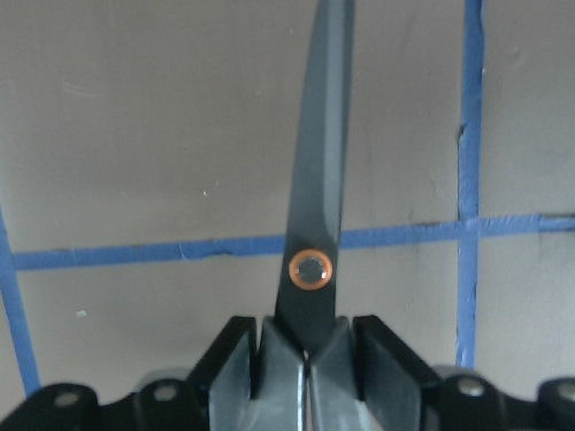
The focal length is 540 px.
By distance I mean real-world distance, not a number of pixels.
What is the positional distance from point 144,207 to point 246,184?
0.053 metres

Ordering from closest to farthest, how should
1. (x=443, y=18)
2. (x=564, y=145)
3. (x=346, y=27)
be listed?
(x=346, y=27)
(x=443, y=18)
(x=564, y=145)

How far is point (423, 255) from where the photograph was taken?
0.281 meters

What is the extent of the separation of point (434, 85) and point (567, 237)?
0.107 metres

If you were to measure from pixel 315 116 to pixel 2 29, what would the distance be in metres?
0.181

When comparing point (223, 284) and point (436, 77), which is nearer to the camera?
point (436, 77)

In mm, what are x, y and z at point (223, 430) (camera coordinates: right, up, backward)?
(-14, -47, -116)

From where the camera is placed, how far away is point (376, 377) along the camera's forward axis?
0.425 ft

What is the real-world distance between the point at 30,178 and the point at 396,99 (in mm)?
182

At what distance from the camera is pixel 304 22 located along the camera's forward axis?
0.801ft

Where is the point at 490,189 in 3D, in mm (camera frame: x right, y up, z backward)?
(101, 13, -272)

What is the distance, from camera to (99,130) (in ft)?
0.834

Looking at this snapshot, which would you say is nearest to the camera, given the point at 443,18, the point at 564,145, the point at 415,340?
the point at 443,18

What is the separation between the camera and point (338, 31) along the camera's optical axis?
0.435 feet

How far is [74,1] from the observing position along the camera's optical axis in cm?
23.7

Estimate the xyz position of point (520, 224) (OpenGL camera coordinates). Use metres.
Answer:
(0.118, -0.005, -0.278)

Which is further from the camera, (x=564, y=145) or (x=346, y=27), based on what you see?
(x=564, y=145)

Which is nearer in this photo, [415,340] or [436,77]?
[436,77]

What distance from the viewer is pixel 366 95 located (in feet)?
0.838

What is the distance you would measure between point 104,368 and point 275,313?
190 mm

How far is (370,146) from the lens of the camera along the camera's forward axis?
10.34 inches

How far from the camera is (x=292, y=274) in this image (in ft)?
0.454

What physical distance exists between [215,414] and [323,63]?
8.5 cm
